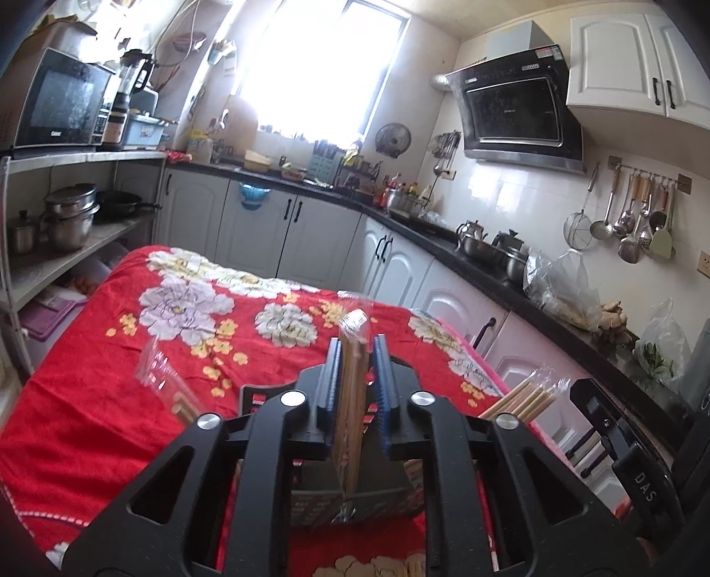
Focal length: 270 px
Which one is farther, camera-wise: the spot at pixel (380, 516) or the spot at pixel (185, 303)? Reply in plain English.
The spot at pixel (185, 303).
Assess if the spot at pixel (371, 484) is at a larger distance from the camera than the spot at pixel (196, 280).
no
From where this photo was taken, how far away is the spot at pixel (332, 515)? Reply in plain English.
15.3 cm.
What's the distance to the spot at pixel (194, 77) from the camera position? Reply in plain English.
Roughly 119.2 cm.
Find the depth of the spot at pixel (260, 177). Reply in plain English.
140.2 cm, roughly.
